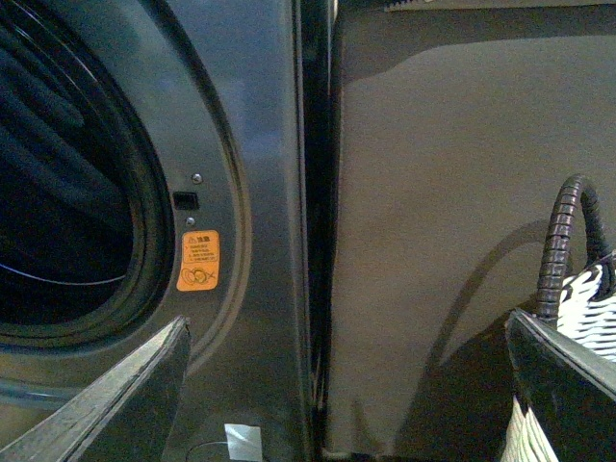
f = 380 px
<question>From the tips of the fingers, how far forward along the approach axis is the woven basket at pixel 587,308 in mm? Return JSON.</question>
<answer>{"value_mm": 140}</answer>
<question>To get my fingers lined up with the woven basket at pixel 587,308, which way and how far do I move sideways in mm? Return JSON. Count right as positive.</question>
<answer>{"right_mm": 197}</answer>
